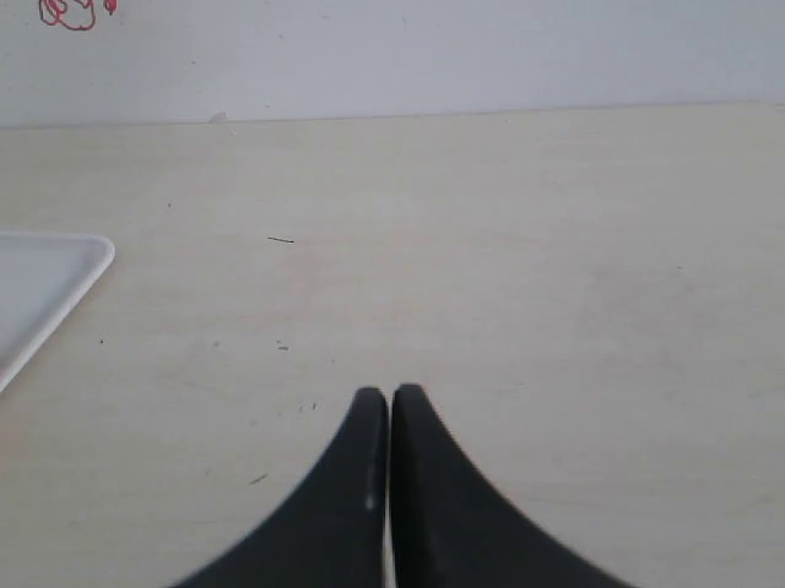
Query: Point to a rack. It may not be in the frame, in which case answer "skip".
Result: skip
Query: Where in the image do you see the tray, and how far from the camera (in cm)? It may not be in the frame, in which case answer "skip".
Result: (49, 282), 45 cm
